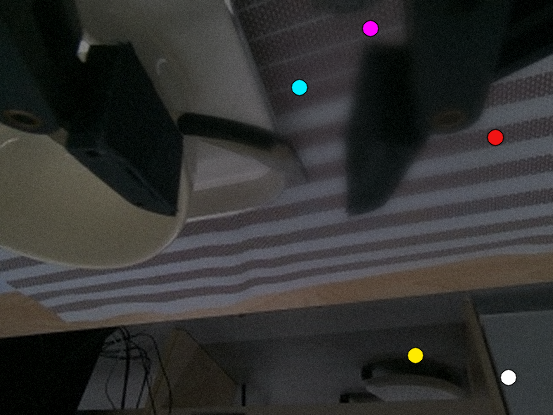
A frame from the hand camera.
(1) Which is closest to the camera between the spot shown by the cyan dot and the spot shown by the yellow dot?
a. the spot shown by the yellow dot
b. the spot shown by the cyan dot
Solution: b
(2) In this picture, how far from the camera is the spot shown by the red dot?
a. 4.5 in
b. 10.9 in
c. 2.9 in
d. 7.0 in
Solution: d
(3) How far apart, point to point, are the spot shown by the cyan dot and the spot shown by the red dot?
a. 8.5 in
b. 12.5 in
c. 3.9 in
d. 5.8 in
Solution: c
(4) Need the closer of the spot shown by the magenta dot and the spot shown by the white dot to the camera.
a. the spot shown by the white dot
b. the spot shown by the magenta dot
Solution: b
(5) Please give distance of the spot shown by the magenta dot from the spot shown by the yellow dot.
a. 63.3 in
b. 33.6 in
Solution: a
